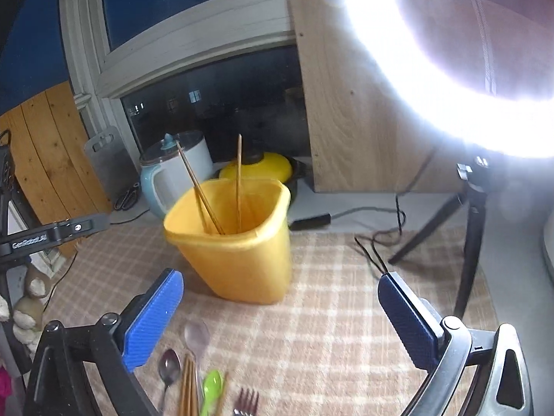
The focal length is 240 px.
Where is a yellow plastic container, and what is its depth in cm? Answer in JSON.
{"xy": [238, 253], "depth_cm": 23.1}
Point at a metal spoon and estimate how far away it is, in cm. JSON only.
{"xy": [170, 364], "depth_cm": 23.5}
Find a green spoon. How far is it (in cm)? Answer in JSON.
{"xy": [211, 391], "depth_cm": 20.4}
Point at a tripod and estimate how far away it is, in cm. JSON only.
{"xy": [468, 241], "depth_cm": 18.9}
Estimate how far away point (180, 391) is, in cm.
20.6
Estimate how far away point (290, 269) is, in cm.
32.4
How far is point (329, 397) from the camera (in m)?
0.189
